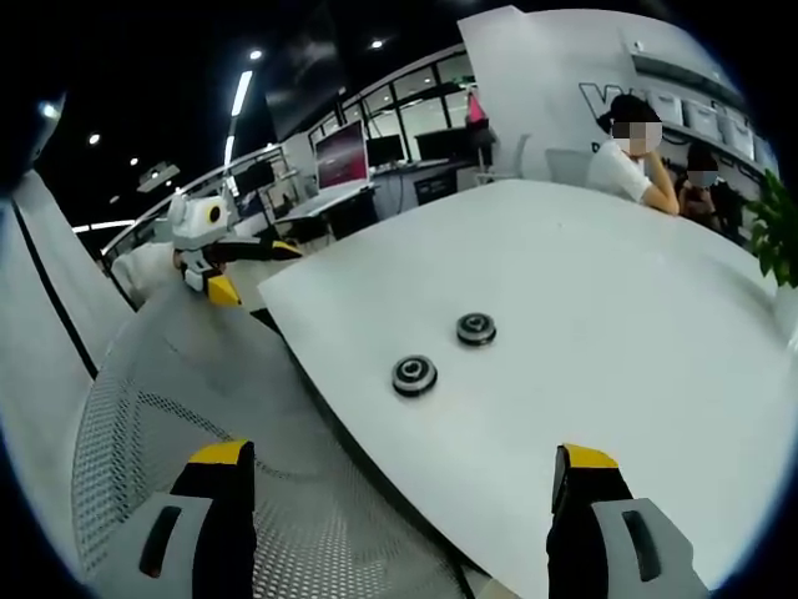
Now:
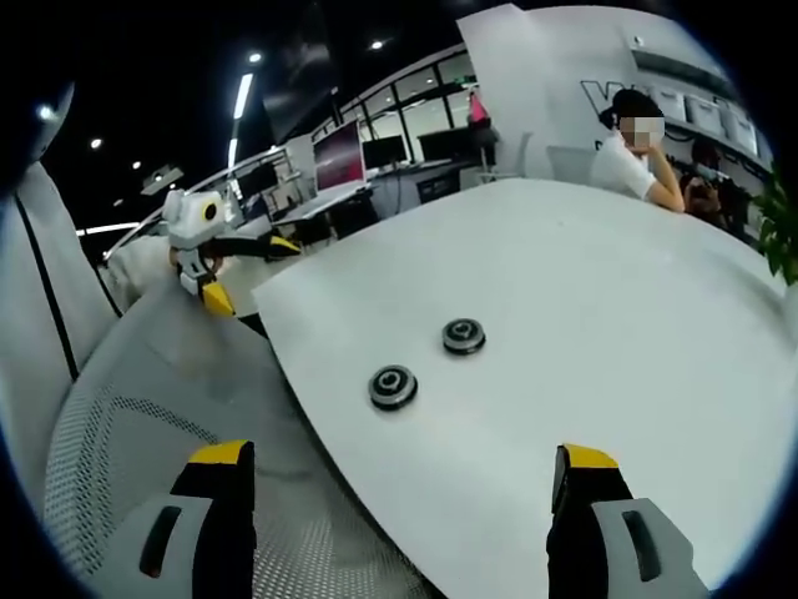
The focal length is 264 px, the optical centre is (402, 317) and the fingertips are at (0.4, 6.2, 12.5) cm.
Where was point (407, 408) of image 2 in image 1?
[427, 396]
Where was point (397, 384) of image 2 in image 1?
[419, 373]
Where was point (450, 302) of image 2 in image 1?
[460, 298]
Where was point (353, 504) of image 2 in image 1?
[377, 490]
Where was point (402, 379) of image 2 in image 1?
[423, 368]
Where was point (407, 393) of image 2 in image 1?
[428, 381]
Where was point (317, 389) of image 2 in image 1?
[338, 380]
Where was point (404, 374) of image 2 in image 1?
[425, 364]
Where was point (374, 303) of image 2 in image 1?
[387, 299]
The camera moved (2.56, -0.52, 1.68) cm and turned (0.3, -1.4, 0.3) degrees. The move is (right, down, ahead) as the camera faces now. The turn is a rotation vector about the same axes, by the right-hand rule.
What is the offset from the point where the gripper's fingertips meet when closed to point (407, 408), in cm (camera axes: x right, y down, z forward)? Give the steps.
Same point in image 1: (427, 396)
Lens distortion: small
Corrected for the turn = (427, 396) rotated by (-0.3, 1.4, -0.3) degrees = (434, 398)
Shift in x = 434 - 407 = 27 px
Pixels from centre = 434 - 402 = 32 px
Depth = (focal length * move right - pixels from centre * move ahead) / shift = (264 * 2.56 - 32 * 1.68) / 27 = (675.84 - 53.76) / 27 = 622.08 / 27 = 23.0 cm
Right of the camera: about 0.4 cm
Down from the camera: about 8.3 cm
From the fingertips = (right, down, depth) - fingertips = (0.4, 8.3, 23.0) - (0.4, 6.2, 12.5) = (0.0, 2.1, 10.5) cm
If I closed now, would that point be between the fingertips? no
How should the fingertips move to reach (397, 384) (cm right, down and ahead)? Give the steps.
Same point in image 1: (419, 373)
Lens distortion: small
Corrected for the turn = (419, 373) rotated by (-0.3, 1.4, -0.3) degrees = (426, 374)
Shift in x = 426 - 397 = 29 px
Pixels from centre = 426 - 402 = 24 px
Depth = (focal length * move right - pixels from centre * move ahead) / shift = (264 * 2.56 - 24 * 1.68) / 29 = (675.84 - 40.32) / 29 = 635.52 / 29 = 21.9 cm
Right of the camera: about -0.4 cm
Down from the camera: about 5.8 cm
From the fingertips = (right, down, depth) - fingertips = (-0.4, 5.8, 21.9) - (0.4, 6.2, 12.5) = (-0.8, -0.4, 9.4) cm
If I closed now, would that point be between the fingertips? no
